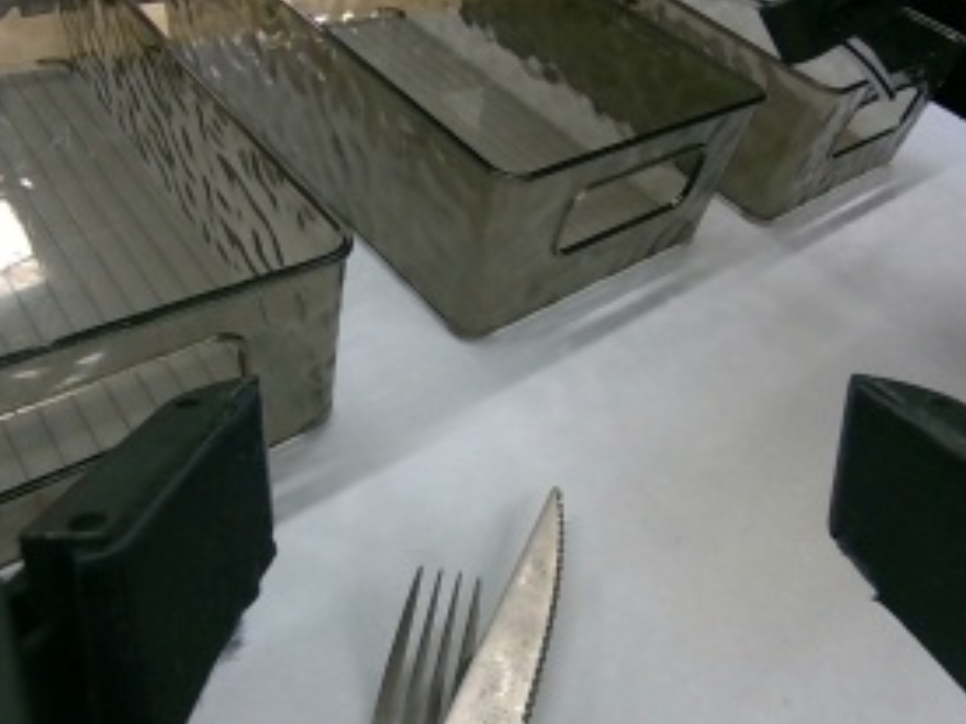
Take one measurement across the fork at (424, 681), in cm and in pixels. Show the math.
Physical size ≈ 1.7 cm
Opposite edges: (388, 671), (451, 690)
Size in pixels = sqrt((451 - 388)^2 + (690 - 671)^2) = 66 px
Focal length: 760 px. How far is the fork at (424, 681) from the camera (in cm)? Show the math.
Distance from the camera = focal length * physical size / size in pixels = 760 * 1.7 / 66 = 19.6 cm
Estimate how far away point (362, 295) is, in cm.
30.0
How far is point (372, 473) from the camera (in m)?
0.246
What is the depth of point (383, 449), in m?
0.253
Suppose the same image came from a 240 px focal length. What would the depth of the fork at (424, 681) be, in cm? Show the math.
Distance from the camera = focal length * physical size / size in pixels = 240 * 1.7 / 66 = 6.2 cm
